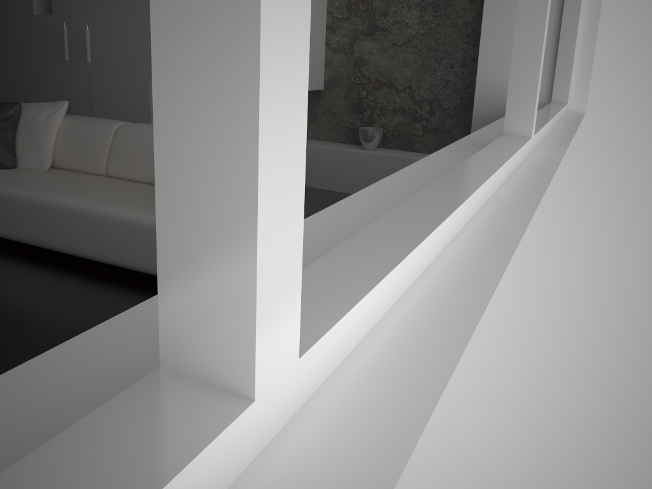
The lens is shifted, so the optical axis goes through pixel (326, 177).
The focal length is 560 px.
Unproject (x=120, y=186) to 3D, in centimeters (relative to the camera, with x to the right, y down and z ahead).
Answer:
(-125, 5, 341)

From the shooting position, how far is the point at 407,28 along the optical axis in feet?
15.6

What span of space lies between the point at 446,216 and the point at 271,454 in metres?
0.67

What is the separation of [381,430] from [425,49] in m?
4.43

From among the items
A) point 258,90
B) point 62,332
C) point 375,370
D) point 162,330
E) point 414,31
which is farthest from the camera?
point 414,31

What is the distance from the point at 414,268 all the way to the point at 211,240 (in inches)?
19.8

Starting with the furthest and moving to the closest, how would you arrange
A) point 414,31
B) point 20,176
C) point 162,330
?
point 414,31 > point 20,176 > point 162,330

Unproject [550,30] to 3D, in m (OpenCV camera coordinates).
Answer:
(1.60, -1.05, 4.01)

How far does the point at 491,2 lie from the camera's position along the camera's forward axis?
4149 millimetres

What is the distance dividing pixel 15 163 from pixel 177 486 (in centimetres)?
386

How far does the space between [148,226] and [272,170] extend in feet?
8.24

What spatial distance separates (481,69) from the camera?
427 cm

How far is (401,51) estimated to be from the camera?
481 cm

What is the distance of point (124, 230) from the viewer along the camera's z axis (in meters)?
2.89

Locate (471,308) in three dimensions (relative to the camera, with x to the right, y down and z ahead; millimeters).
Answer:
(216, 195, 834)

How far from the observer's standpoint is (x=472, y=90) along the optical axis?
460 cm

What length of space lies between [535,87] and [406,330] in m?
1.66

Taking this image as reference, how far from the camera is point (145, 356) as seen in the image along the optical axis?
668mm

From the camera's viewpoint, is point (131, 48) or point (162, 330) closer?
point (162, 330)

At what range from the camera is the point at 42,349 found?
2276 mm

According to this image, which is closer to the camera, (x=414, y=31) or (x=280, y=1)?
(x=280, y=1)

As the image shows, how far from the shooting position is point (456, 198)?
48.4 inches

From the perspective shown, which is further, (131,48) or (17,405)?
(131,48)
